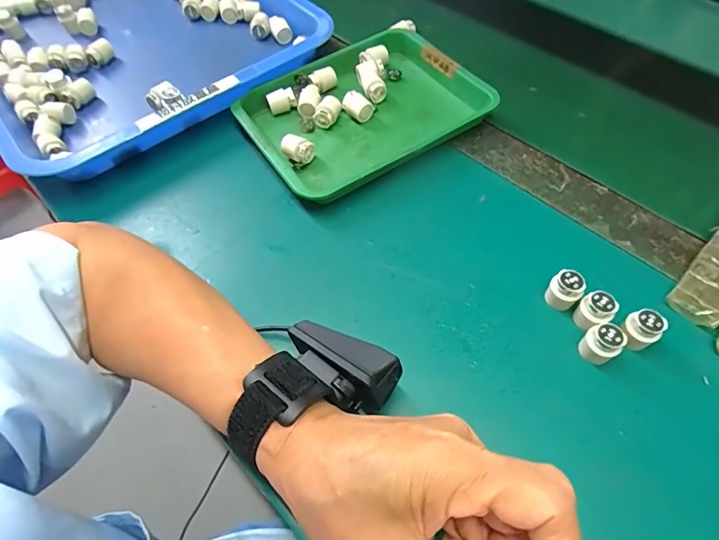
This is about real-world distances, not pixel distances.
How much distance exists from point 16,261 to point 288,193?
206mm

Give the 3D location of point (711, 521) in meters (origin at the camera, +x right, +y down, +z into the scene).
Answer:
(0.195, 0.139, 0.236)

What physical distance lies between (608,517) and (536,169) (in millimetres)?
271

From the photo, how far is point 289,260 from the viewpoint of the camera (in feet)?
1.119

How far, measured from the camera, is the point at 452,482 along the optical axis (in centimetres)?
15.9

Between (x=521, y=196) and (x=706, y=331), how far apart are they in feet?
0.533

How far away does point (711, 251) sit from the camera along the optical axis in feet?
1.055

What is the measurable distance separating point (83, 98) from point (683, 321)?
57.4 cm

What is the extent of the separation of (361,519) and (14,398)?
15.9 cm

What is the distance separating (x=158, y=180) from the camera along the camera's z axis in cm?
40.4

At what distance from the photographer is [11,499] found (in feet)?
0.587

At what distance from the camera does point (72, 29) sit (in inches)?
20.43

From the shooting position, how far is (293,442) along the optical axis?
7.59 inches

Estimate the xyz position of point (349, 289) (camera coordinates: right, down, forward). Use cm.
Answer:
(-0.8, 1.5, 32.8)

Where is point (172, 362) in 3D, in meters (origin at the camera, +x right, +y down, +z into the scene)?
(-0.098, 0.049, 0.224)

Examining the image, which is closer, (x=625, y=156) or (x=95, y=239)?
(x=95, y=239)

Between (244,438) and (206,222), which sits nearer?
(244,438)

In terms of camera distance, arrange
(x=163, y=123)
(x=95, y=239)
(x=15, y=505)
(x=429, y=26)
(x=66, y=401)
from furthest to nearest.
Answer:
(x=429, y=26), (x=163, y=123), (x=95, y=239), (x=66, y=401), (x=15, y=505)

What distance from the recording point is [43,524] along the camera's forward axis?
0.191 m

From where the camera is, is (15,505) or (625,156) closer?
(15,505)

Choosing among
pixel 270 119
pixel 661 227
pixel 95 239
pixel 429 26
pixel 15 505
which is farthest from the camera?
pixel 429 26

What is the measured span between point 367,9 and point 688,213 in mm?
467

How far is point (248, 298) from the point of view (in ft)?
1.075
